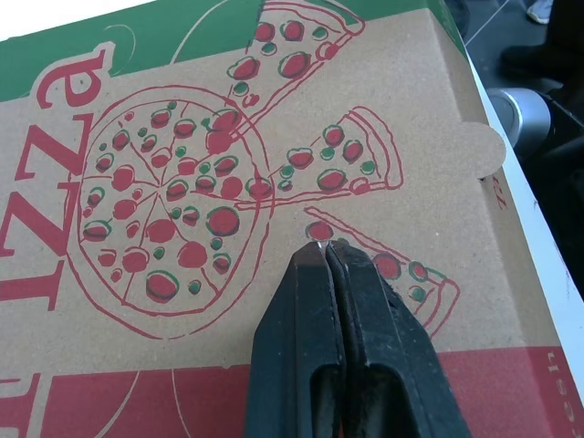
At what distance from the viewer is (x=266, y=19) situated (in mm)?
147

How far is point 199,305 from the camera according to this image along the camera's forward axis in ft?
0.35

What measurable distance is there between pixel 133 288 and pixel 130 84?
0.09 metres

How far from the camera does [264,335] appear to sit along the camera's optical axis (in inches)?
2.55

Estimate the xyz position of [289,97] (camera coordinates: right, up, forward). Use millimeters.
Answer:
(-2, 44, 129)

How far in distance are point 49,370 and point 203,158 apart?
83mm

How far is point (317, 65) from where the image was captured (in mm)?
131

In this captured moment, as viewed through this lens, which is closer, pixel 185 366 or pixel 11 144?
pixel 185 366

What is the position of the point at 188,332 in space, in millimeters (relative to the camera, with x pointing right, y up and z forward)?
(-31, -33, 104)

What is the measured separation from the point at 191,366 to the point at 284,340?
0.164 ft

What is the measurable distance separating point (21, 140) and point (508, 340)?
0.20 metres

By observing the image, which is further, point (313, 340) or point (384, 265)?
point (384, 265)

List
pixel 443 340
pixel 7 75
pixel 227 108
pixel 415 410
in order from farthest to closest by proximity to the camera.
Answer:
1. pixel 7 75
2. pixel 227 108
3. pixel 443 340
4. pixel 415 410

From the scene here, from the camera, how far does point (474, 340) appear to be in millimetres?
87

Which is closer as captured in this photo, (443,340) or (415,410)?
(415,410)

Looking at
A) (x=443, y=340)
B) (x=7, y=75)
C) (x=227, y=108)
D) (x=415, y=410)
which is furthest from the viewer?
(x=7, y=75)

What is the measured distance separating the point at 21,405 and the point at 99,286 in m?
0.04

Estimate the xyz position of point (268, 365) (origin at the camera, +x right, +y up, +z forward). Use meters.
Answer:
(-0.005, -0.024, 0.059)

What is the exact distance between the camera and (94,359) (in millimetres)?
106

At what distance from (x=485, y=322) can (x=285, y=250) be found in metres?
0.06

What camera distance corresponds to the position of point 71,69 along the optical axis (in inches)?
6.46

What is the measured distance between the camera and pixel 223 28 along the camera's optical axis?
5.92 inches

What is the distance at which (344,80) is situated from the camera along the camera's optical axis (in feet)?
0.41
